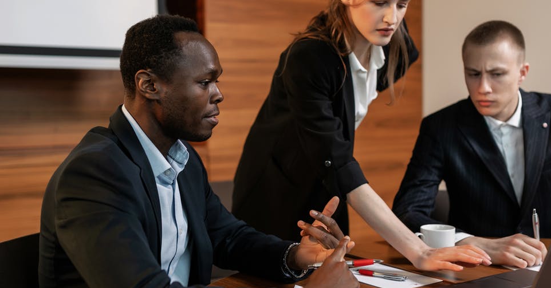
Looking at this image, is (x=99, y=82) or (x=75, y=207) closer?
(x=75, y=207)

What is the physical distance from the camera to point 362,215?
1.56 meters

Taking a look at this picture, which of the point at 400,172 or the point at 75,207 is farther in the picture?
the point at 400,172

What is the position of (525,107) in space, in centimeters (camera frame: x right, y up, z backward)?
(84, 12, -205)

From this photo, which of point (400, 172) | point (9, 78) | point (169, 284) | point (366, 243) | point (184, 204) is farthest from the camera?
point (400, 172)

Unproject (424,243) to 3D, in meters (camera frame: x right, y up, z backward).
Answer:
(0.35, -0.24, -1.44)

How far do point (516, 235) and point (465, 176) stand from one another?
0.58 meters

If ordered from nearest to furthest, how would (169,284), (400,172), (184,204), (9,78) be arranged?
(169,284)
(184,204)
(9,78)
(400,172)

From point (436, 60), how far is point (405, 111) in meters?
0.40

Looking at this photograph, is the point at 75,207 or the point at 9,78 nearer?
the point at 75,207

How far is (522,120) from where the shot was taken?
6.66ft

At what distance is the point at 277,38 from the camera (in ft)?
11.5

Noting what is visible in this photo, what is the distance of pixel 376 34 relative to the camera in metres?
1.62

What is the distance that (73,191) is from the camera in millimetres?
1058

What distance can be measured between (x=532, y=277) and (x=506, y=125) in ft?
2.84

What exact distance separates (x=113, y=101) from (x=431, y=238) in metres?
2.29

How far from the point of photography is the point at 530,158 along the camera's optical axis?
198 cm

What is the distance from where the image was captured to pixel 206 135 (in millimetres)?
1296

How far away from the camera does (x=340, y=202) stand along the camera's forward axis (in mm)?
1884

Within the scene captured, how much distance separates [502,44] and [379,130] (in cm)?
199

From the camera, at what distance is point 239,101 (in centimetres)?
336

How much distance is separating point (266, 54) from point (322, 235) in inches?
86.6

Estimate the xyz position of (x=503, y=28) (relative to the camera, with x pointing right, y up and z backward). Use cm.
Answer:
(75, 38, -201)
